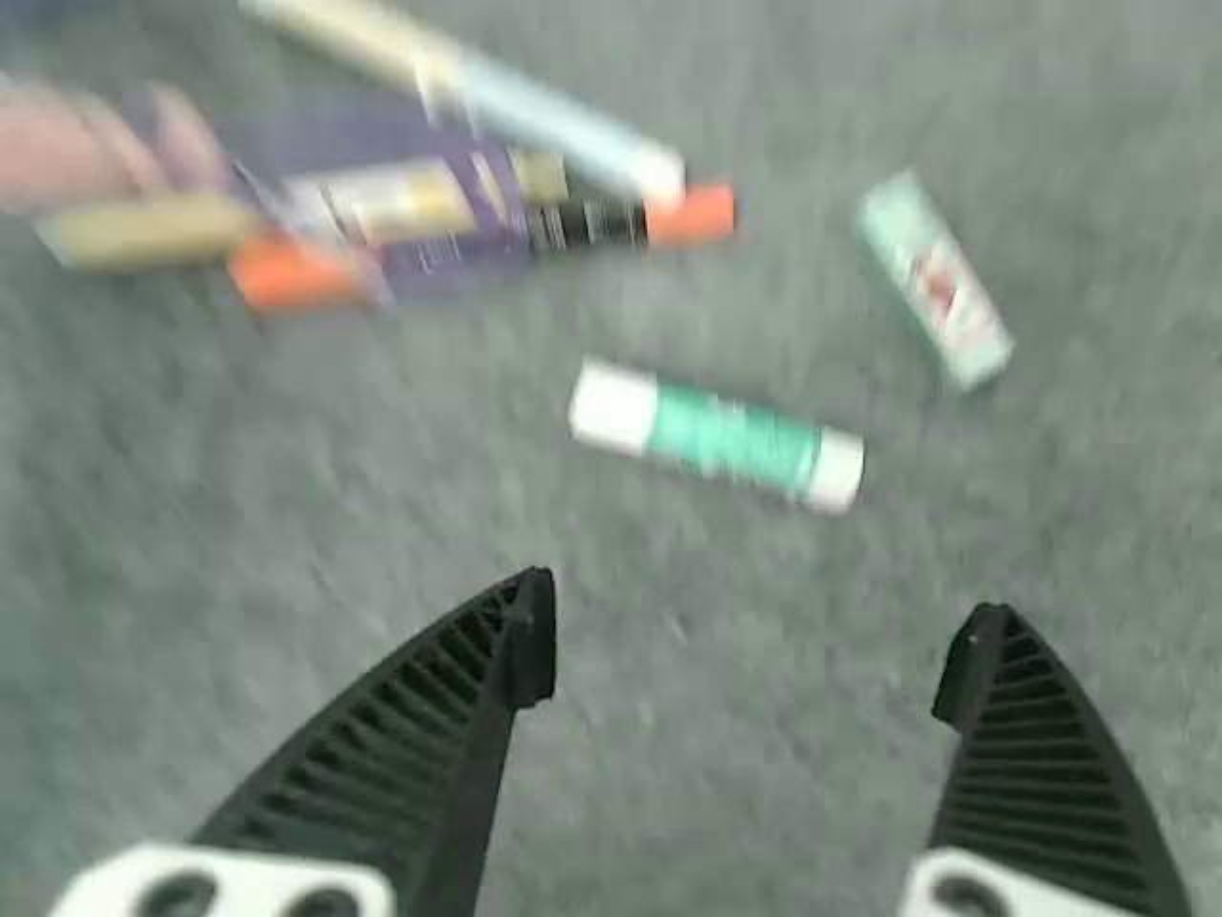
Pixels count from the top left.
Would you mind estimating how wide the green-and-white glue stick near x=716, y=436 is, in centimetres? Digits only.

2.3

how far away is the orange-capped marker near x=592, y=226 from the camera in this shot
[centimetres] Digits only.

24.6

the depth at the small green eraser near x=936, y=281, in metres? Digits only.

0.239

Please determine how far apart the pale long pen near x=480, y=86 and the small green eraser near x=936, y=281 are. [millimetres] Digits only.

138

